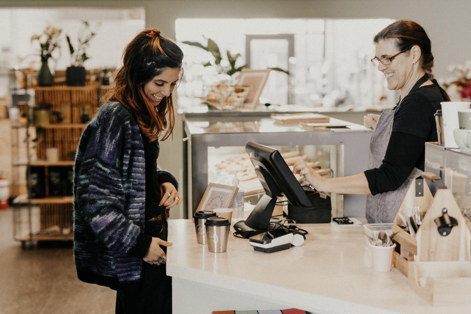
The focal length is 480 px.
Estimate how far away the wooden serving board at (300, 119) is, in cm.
285.4
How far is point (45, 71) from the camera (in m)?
5.230
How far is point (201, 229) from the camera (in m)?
1.828
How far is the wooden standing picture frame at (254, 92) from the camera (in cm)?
378.3
